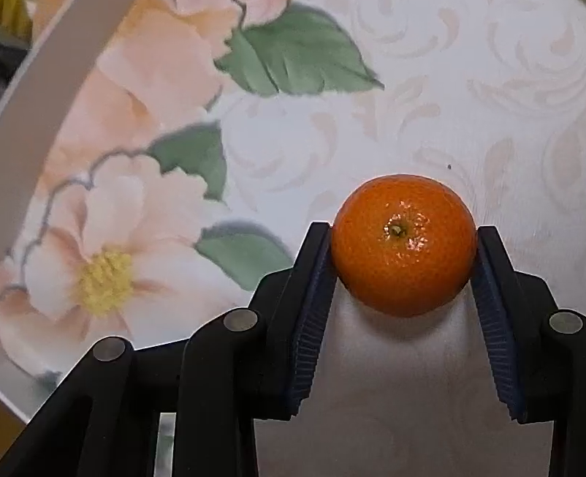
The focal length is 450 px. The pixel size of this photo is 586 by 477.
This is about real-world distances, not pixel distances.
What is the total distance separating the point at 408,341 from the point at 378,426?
30 mm

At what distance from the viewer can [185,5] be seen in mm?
188

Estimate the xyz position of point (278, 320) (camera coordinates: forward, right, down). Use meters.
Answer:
(0.087, -0.003, 0.016)

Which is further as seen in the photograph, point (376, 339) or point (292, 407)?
point (376, 339)

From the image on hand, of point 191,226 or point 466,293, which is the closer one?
point 466,293

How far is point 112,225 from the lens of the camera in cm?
16.7

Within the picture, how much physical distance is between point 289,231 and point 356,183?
2.8 cm

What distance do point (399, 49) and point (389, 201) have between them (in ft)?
0.310

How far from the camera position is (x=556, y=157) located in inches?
5.59

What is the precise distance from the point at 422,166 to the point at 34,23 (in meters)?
0.630

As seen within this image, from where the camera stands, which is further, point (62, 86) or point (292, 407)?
point (62, 86)

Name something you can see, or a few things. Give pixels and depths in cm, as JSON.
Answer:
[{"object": "small tangerine", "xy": [403, 246], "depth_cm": 9.6}]

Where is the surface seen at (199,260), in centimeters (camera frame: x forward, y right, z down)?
(15.8, -3.3, 0.9)

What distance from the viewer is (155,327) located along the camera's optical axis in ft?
0.506

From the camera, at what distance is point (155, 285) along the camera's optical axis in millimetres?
158

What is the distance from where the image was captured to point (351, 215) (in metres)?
0.105

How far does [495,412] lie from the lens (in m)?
0.127

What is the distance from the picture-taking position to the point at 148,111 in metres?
0.177
